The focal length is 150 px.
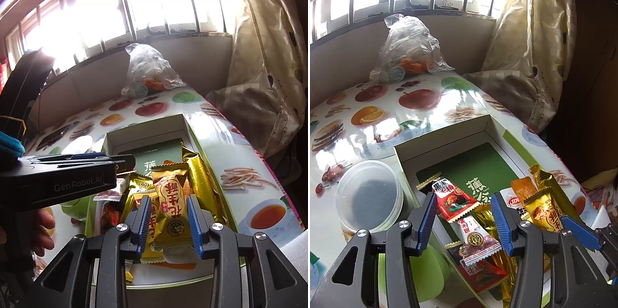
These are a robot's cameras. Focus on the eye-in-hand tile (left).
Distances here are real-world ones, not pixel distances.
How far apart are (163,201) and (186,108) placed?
0.931 ft

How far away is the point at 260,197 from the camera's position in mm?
134

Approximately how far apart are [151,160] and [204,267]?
169mm

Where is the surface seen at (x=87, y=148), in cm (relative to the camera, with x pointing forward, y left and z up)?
(20.2, 9.9, 0.9)

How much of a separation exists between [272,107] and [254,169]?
1.371 ft

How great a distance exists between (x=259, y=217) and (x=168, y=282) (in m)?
0.118

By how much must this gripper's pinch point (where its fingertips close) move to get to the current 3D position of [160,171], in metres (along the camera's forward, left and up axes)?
(0.020, 0.006, 0.026)

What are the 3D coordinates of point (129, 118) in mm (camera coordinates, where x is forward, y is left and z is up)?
(381, 67, 94)

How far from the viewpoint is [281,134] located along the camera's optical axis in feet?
1.178

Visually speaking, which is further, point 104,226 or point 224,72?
point 224,72

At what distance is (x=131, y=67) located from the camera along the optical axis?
435mm

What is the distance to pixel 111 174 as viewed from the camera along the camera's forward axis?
98mm

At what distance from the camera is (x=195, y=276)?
0.096 metres

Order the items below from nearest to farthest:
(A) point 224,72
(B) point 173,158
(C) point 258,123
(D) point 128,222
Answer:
(D) point 128,222 < (B) point 173,158 < (C) point 258,123 < (A) point 224,72

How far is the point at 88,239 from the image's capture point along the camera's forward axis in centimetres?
7.0

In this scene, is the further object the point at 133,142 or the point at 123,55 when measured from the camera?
the point at 123,55

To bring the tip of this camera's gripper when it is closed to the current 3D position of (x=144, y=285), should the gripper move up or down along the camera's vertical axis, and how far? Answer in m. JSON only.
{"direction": "down", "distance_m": 0.085}

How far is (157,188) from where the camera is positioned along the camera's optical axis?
0.126m

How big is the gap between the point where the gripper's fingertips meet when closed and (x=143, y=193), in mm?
38

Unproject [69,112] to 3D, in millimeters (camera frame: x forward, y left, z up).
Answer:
(617, 426, 210)

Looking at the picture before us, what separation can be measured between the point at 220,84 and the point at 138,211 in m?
0.696

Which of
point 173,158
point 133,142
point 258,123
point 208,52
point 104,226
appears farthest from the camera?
point 208,52

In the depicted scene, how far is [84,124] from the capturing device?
17.82 inches

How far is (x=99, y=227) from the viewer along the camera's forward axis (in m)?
0.150

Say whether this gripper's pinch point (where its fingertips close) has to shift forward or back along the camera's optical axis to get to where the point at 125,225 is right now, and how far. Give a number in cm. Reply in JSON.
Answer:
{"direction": "back", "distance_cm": 4.9}

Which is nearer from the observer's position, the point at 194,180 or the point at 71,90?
the point at 194,180

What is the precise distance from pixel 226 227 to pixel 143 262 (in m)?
0.095
